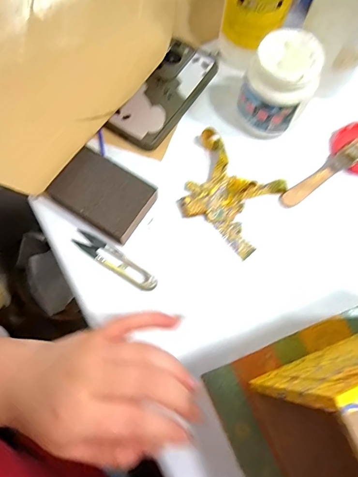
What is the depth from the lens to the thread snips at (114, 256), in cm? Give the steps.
Edges: (73, 238), (153, 289)
True span parallel to the image plane ~ 9.9 cm
Span in the image = sqrt((153 - 73)**2 + (289 - 238)**2) = 95 px
Focal length ~ 350 px
Depth = focal length * true span / span in the image = 350 * 9.9 / 95 = 36.5 cm
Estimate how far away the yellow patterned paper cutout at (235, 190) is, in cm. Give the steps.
Edges: (201, 132), (284, 192)
True span parallel to the image plane ~ 11.6 cm
Span in the image = sqrt((284 - 201)**2 + (192 - 132)**2) = 102 px
Depth = focal length * true span / span in the image = 350 * 11.6 / 102 = 39.8 cm
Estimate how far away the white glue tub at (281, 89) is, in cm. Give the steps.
Edges: (306, 30), (253, 135)
True span parallel to the image plane ~ 13.2 cm
Span in the image = sqrt((306 - 253)**2 + (135 - 30)**2) = 118 px
Depth = focal length * true span / span in the image = 350 * 13.2 / 118 = 39.2 cm
